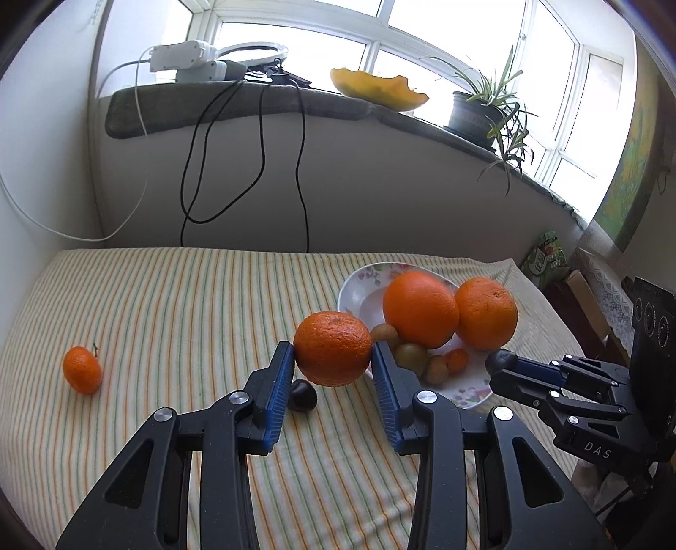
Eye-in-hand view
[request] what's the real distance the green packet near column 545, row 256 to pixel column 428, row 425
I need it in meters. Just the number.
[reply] 0.909
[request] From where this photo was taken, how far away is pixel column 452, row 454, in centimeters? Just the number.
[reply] 5.1
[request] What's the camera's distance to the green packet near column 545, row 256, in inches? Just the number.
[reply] 25.8
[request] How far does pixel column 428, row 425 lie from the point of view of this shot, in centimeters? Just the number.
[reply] 6.9
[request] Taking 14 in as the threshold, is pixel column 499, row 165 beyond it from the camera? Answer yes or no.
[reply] Yes.
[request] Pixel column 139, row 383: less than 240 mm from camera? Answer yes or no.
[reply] Yes.
